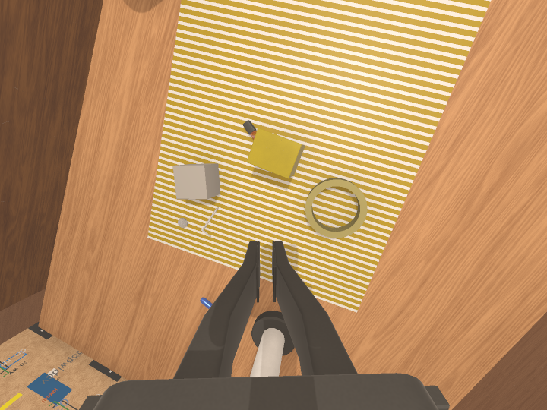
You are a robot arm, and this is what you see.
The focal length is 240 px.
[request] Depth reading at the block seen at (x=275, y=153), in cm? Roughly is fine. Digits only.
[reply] 33
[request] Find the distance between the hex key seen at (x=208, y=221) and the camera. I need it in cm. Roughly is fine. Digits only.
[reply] 46
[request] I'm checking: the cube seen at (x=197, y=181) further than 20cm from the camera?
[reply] Yes.
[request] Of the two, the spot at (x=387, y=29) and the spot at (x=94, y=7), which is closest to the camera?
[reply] spot at (x=387, y=29)
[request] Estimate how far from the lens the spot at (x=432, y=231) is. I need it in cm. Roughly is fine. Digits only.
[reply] 39
